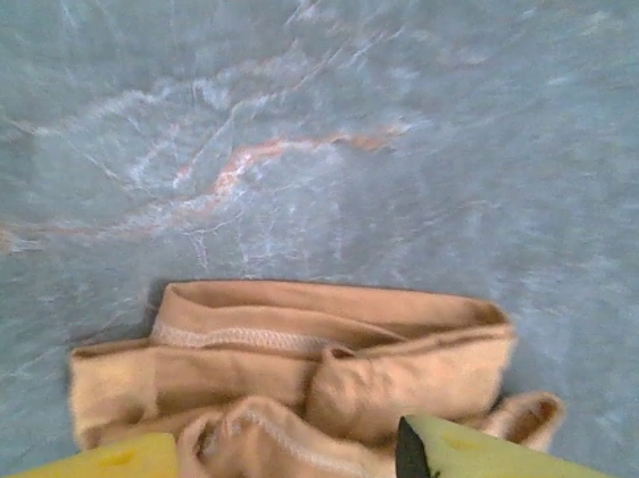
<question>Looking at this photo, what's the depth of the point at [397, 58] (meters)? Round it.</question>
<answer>0.21 m</answer>
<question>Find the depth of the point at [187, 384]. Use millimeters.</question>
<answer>175 mm</answer>
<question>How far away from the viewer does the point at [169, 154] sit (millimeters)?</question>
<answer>165 mm</answer>
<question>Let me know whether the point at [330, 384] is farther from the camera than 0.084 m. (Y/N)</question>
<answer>Y</answer>
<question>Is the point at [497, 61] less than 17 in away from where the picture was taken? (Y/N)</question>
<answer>Y</answer>
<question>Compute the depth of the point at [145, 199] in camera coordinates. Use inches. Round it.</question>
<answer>6 in</answer>
